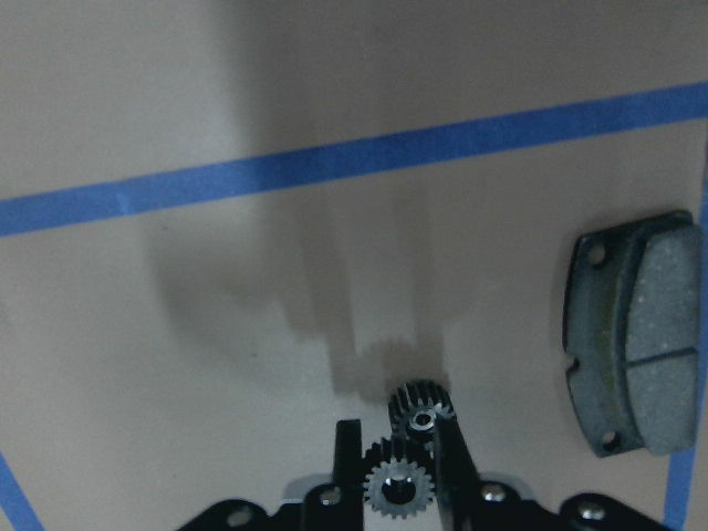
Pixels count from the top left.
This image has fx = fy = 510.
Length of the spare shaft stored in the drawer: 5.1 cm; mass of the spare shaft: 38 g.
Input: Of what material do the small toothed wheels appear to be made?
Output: They appear to be metal.
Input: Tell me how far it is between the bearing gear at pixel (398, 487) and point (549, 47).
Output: roughly 4.6in
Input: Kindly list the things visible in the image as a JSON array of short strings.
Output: ["gear", "gear", "metal plate with grey pad", "blue tape", "black gripper", "pale surface"]
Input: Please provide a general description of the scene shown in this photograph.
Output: The photograph shows a pale, flat surface marked with strips of blue tape, viewed from above. Two small metal gears are near the black gripper fingers at the bottom edge, and a dark metal plate with a grey pad attached lies at the right. Soft shadows fall across the surface.
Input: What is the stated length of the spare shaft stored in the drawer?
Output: The stated length of the spare shaft is 5.1 cm.
